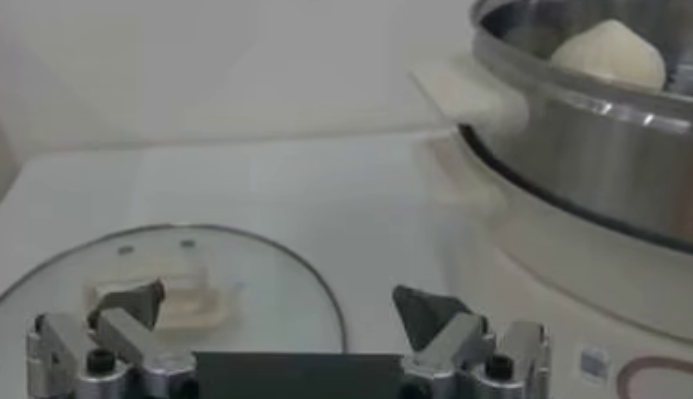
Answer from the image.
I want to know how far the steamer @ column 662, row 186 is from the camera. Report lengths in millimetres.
295mm
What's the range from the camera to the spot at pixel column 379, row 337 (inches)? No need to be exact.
18in
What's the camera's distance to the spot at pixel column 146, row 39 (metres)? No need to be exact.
0.64m
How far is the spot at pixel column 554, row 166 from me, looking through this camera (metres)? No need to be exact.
0.33m
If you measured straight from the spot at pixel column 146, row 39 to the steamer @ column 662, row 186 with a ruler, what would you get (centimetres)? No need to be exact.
53cm
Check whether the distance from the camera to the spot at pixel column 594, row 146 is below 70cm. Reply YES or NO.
YES
